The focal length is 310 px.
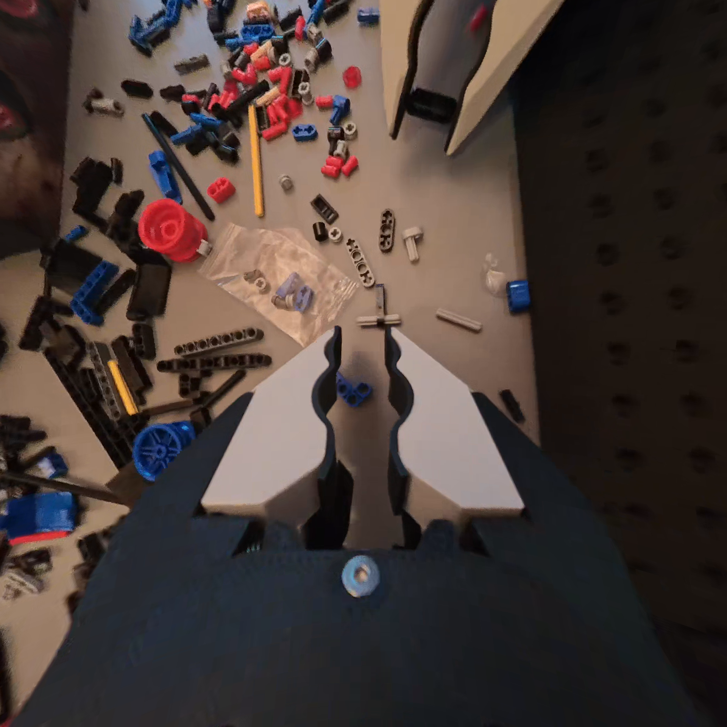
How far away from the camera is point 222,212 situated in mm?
192

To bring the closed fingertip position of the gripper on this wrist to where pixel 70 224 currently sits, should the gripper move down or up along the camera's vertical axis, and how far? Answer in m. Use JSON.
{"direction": "up", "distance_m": 0.083}

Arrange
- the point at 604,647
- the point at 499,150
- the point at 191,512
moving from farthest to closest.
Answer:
the point at 499,150 > the point at 191,512 > the point at 604,647

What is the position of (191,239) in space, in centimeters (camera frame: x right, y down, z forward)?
(-10.3, -7.4, 18.2)

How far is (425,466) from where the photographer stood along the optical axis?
0.071m

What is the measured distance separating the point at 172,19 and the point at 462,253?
256 mm

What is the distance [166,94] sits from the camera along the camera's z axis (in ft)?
0.659

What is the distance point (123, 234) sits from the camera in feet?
0.648

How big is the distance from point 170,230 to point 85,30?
0.193 m

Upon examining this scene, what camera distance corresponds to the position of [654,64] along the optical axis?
0.437 ft

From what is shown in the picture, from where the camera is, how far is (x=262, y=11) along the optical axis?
191 millimetres

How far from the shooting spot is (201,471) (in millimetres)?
70

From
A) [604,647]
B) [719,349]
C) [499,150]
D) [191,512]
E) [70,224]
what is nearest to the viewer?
[604,647]

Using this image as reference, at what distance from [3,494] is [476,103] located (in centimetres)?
35.4

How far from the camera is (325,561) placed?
2.00 inches

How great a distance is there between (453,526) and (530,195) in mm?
159

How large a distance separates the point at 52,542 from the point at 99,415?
9.2 cm

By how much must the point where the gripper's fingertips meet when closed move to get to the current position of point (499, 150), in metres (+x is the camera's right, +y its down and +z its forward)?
(0.072, -0.098, 0.011)

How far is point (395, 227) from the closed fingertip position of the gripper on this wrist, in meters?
0.066

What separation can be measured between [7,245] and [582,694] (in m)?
0.342

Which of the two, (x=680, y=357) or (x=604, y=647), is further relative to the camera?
(x=680, y=357)

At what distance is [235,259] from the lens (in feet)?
0.594

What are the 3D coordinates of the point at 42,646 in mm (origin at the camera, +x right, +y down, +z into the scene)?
(-204, 179, 193)

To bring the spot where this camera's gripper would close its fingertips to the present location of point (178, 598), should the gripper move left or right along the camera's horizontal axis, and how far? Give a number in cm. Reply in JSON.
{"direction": "left", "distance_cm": 2.8}

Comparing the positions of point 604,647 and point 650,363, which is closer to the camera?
point 604,647

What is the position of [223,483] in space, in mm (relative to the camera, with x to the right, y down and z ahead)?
(-31, 27, 68)

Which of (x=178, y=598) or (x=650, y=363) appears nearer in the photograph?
(x=178, y=598)
